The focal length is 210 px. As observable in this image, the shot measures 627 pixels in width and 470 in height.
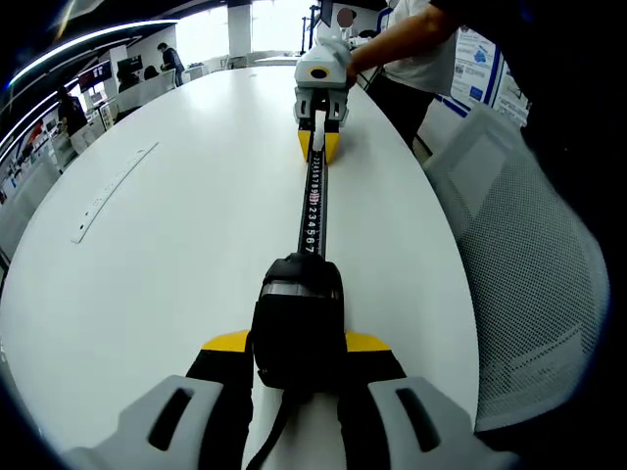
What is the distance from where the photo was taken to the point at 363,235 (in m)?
0.226

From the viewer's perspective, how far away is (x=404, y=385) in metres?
0.054

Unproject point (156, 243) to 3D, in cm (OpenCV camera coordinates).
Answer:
(-18.0, 1.0, 20.2)

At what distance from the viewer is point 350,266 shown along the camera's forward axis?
0.201m

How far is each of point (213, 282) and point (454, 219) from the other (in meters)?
0.372

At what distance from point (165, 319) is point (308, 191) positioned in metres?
0.222

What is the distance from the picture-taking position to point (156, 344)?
0.445ft

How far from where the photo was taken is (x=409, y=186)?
0.289m

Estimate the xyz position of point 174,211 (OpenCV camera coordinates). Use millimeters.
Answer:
(-173, -32, 234)

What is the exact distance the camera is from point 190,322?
0.155 meters

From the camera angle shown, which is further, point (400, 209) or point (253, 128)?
point (253, 128)

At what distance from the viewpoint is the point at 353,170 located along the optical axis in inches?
11.78

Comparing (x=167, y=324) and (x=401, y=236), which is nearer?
(x=167, y=324)

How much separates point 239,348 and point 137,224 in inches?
9.80

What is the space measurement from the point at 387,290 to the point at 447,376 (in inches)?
4.61

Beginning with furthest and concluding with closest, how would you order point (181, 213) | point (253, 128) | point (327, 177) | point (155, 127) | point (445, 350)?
point (155, 127)
point (253, 128)
point (327, 177)
point (181, 213)
point (445, 350)

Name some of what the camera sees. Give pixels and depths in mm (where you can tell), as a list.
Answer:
- blade [312, 211]: 238 mm
- mesh chair [519, 255]
- tape measure [298, 318]: 89 mm
- power strip [109, 190]

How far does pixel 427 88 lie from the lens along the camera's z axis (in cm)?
60.3
